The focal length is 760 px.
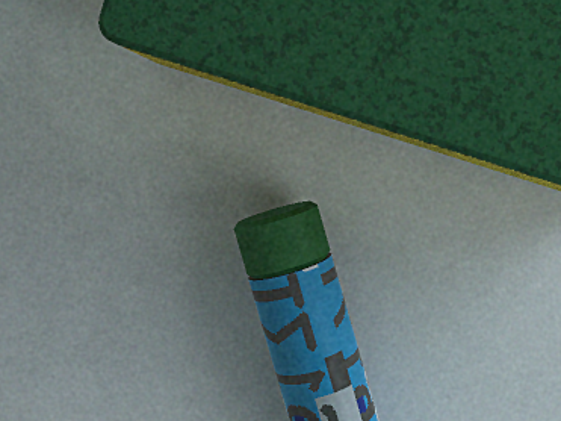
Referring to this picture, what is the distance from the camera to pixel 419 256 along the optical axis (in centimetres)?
16.5

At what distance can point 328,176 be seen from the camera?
0.536ft

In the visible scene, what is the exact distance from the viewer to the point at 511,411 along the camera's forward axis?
0.17 meters

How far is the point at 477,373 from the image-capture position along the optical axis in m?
0.17

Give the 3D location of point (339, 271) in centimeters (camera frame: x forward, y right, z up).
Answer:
(16.5, 1.3, -1.3)

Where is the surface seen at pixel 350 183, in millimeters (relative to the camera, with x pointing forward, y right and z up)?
(163, 15, 6)

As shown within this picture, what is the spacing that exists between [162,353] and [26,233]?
0.04m

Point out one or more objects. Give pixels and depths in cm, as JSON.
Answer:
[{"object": "marker", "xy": [310, 338], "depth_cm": 14.9}]

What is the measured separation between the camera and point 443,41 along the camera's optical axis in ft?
0.39

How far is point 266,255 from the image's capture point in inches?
5.83

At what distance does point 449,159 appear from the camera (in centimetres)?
16.2

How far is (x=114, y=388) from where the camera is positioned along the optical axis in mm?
169
